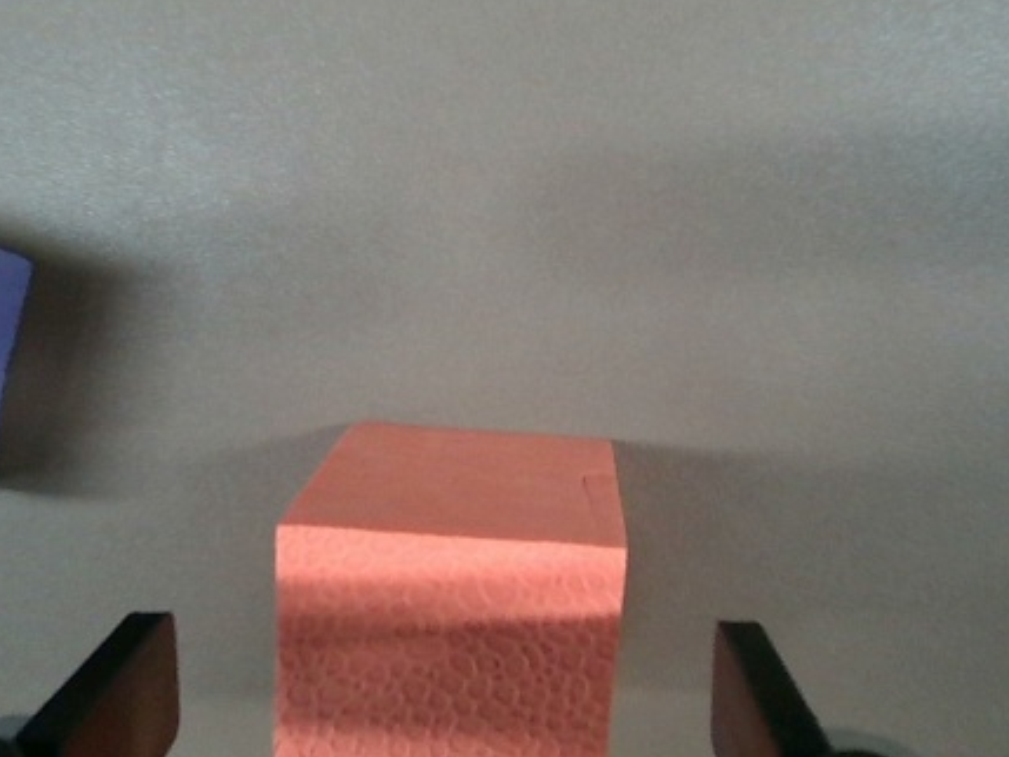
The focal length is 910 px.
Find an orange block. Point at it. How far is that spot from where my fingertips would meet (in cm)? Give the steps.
Where the fingertips would meet: pixel (446, 667), depth ≈ 16.4 cm
Orange block: pixel (452, 560), depth ≈ 15.2 cm
Ahead = object depth - fingertip depth = 15.2 - 16.4 = -1.2 cm
Right of the fingertips ≈ 0.2 cm
Down from the fingertips ≈ -2.3 cm
Total distance = √(ahead² + right² + down²) = √((-1.2)² + 0.2² + (-2.3)²) = 2.6 cm
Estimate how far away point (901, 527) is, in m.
0.208
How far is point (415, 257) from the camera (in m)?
0.205
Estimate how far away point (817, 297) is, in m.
0.201
